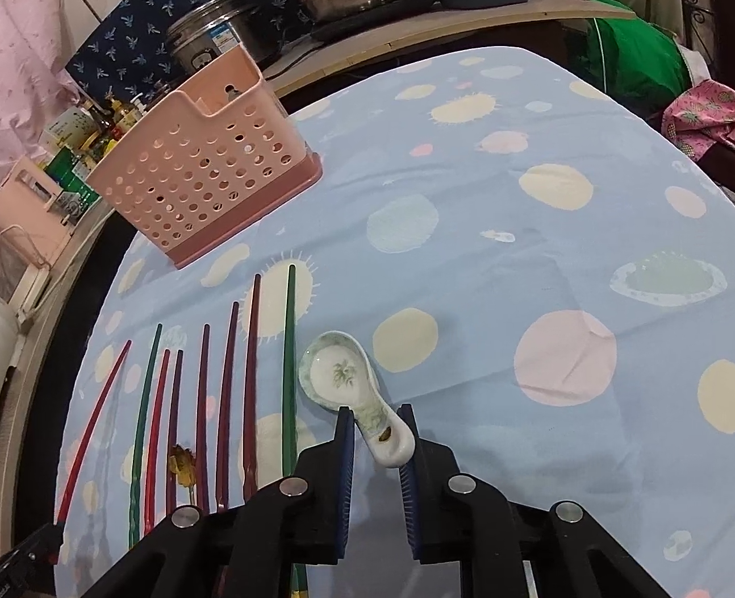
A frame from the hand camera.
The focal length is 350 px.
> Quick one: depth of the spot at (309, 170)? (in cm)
approx. 30.1 centimetres
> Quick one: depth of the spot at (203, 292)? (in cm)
approx. 28.4 centimetres
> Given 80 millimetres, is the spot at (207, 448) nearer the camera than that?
nope
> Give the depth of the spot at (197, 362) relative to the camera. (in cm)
approx. 23.7 centimetres
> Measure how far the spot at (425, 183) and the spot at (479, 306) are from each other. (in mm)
approx. 111 millimetres
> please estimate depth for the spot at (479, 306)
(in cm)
approx. 16.8 centimetres
